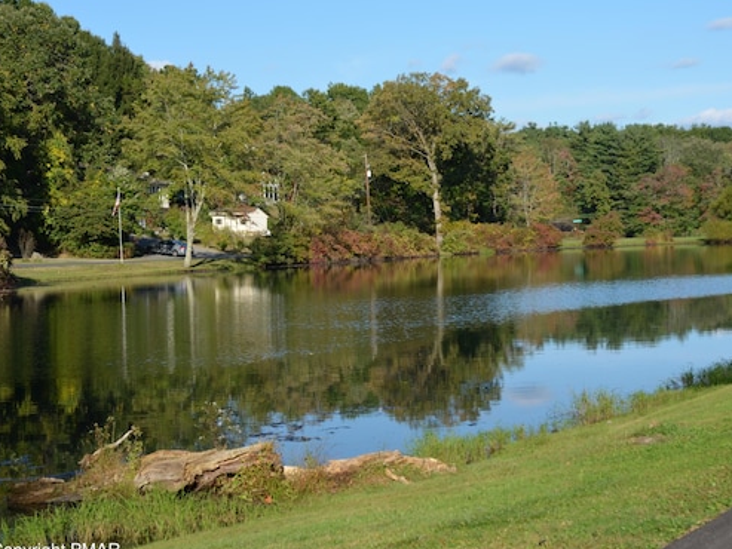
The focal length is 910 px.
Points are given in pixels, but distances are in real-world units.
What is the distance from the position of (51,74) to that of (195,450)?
6619 cm

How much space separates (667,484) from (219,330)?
92.0ft

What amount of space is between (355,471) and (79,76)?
7335cm

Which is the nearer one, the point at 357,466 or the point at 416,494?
the point at 416,494

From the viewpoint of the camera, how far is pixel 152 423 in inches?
801

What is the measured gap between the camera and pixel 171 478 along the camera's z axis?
13798mm

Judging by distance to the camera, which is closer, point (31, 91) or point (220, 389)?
point (220, 389)

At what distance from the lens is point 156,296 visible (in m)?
51.3

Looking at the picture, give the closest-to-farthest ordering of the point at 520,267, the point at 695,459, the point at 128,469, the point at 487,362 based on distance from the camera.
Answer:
the point at 695,459 → the point at 128,469 → the point at 487,362 → the point at 520,267

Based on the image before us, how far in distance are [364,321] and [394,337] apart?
16.4 feet

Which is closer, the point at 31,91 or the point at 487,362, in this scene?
the point at 487,362

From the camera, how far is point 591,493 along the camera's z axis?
31.8ft

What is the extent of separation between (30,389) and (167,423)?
6068 mm

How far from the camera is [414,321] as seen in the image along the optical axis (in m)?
37.8

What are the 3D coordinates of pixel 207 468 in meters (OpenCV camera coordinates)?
(-2.38, 2.90, 13.77)

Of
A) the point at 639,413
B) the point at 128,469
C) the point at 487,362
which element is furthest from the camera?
the point at 487,362

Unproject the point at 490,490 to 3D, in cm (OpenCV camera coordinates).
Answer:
(151, 262, 1097)

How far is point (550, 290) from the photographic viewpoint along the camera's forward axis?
167 feet

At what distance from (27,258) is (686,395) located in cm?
6236

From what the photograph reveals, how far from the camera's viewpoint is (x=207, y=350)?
3074 centimetres

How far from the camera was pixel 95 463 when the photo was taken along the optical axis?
15062 millimetres

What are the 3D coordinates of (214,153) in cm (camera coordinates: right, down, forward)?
(-1175, -940, 7106)

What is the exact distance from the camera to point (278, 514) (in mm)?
12527
